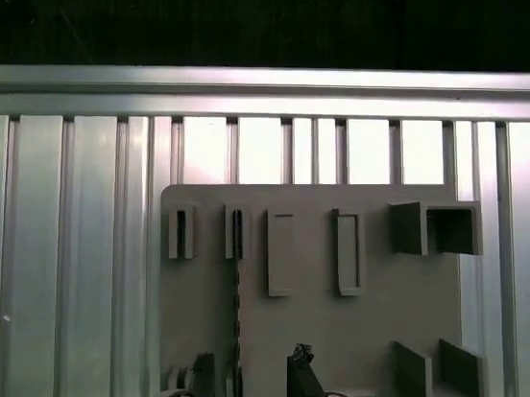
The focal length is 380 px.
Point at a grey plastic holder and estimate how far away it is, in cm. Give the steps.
Location: (334, 278)
Edges: (162, 307), (459, 302)
Size in pixels = sqrt((459 - 162)**2 + (307 - 302)**2) = 297 px
True size ~ 20.9 cm
Depth = focal length * true size / size in pixels = 380 * 20.9 / 297 = 26.7 cm
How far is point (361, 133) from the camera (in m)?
0.277
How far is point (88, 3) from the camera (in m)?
1.075
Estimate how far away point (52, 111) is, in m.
0.273
